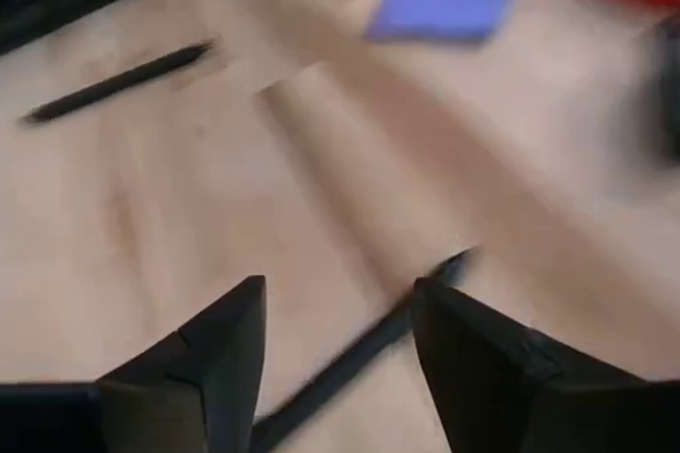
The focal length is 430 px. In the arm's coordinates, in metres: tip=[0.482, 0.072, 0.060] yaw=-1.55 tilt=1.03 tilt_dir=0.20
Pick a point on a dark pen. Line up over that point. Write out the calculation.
Dark pen: at (178, 59)
Going straight down, the gripper lands at: (383, 370)
Error right in the picture ≈ -0.119 m
Error up in the picture ≈ 0.226 m
Picture right, in the arm's axes = (cos(yaw), sin(yaw)) = (cos(-1.55), sin(-1.55)) = (0.021, -1.000)
Picture up, in the arm's axes = (-sin(yaw), cos(yaw)) = (1.000, 0.021)
Move = error right × picture right + error up × picture up = -0.119 × (0.021, -1.000) + 0.226 × (1.000, 0.021) = (0.224, 0.124) m
New position = tip + move = (0.482, 0.072) + (0.224, 0.124) = (0.706, 0.196) m
Length of the move = √(0.224² + 0.124²) = 0.256 m
Lined up to begin with (within 0.02 m)? 0.256 ≥ 0.02, so no
